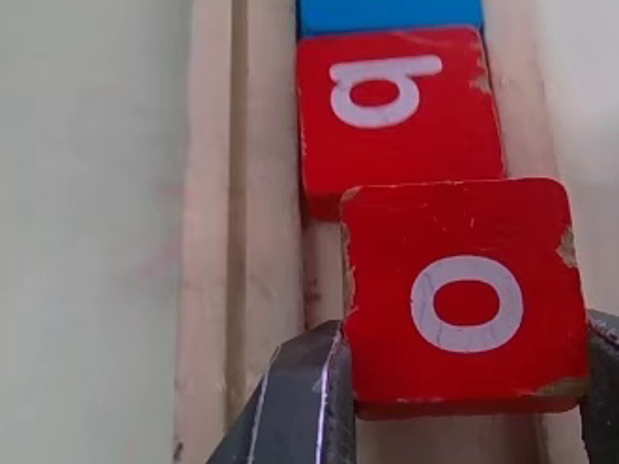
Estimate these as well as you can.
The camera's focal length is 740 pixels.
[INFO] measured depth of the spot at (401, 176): 116 mm
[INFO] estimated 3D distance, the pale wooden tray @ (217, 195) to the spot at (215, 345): 25 mm
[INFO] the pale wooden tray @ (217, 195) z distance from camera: 120 mm
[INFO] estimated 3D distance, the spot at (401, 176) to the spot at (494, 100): 22 mm
